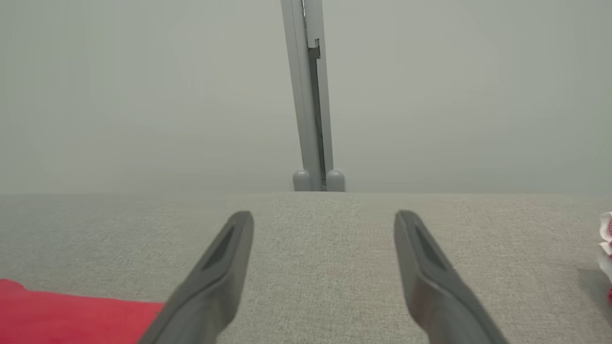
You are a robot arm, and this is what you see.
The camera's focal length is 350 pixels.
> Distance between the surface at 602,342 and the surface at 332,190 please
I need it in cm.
58.1cm
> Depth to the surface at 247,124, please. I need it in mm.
754mm
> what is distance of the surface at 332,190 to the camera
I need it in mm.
766mm
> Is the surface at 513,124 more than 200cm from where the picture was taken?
no
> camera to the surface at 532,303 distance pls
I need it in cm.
23.7cm
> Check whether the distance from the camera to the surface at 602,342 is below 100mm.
no
